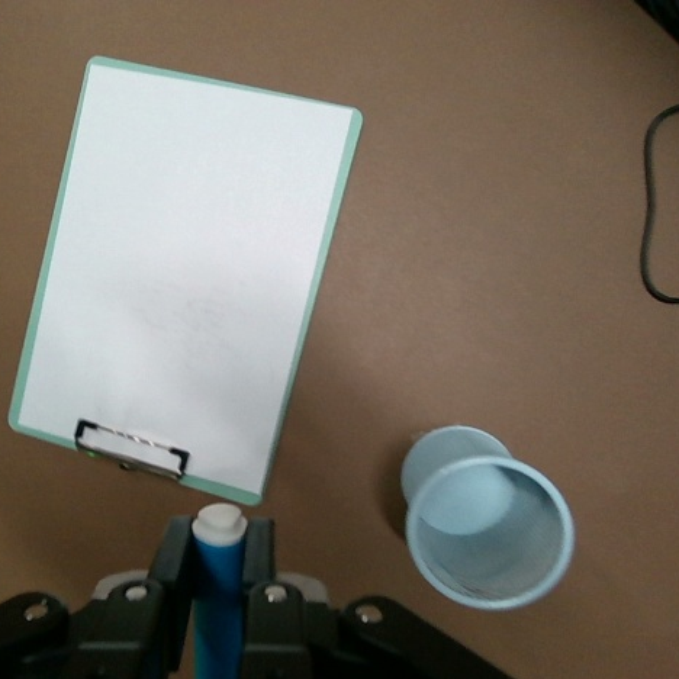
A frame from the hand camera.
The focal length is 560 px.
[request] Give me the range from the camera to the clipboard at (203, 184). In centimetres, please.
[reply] 43.2 centimetres
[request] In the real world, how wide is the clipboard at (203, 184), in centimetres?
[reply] 22.1 centimetres
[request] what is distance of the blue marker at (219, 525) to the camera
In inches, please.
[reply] 5.6 inches
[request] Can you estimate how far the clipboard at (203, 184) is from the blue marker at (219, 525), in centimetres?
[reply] 33.9 centimetres
